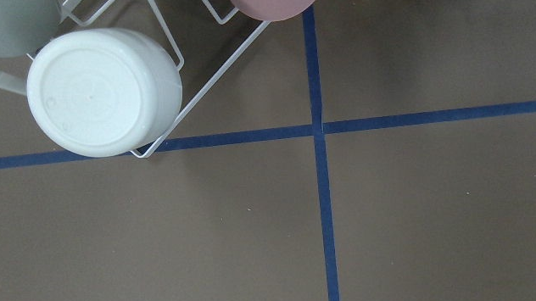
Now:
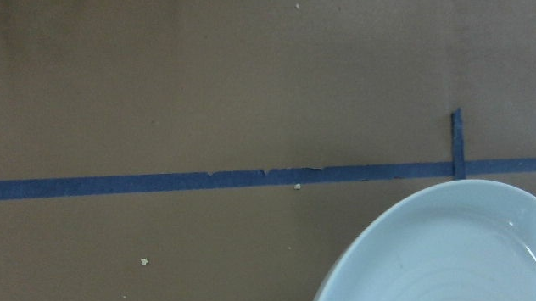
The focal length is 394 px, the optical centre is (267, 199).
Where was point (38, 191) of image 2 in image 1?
[487, 112]
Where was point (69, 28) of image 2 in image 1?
[504, 6]
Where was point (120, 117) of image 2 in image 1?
[534, 62]
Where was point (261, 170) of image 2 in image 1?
out of view
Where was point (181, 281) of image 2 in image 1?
out of view
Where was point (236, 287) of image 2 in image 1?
out of view
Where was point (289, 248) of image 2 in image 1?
out of view
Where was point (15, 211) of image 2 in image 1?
[475, 125]
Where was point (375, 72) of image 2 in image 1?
out of view
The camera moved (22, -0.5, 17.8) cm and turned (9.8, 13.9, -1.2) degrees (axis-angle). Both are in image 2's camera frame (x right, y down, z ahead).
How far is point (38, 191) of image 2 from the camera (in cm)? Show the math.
Match in image 1: (487, 112)
Lens distortion: small
With the camera's turn undone = (487, 112) rotated by (-9.8, -13.9, 1.2) degrees = (372, 189)
Parallax in x = 372 − 38 = 334 px
Pixels from centre = 372 − 267 = 105 px
Depth = (focal length × move right − pixels from centre × move ahead) ÷ parallax = (394 × 22 − 105 × 17.8) ÷ 334 = (8668 − 1869) ÷ 334 = 6799 ÷ 334 = 20.4 cm
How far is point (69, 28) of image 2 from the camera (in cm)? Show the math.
Match in image 1: (504, 6)
Lens distortion: small
With the camera's turn undone = (504, 6) rotated by (-9.8, -13.9, 1.2) degrees = (381, 102)
Parallax in x = 381 − 69 = 312 px
Pixels from centre = 381 − 267 = 114 px
Depth = (focal length × move right − pixels from centre × move ahead) ÷ parallax = (394 × 22 − 114 × 17.8) ÷ 312 = (8668 − 2029.2) ÷ 312 = 6638.8 ÷ 312 = 21.3 cm
